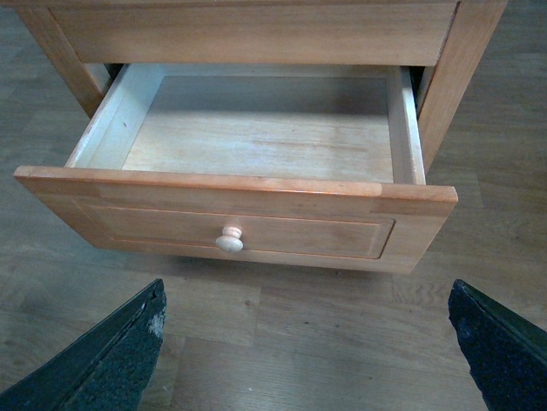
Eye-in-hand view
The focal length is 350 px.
1. Quick one: the taller light-wood drawer at (238,183) nearer the lens than the wooden floor at (341,338)? Yes or no?
yes
2. Work out how far the spot at pixel (340,351) is from the camera's viewpoint.
Close to 0.581m.
3. What's the camera's distance to the spot at pixel (50,233)?
About 0.760m from the camera.
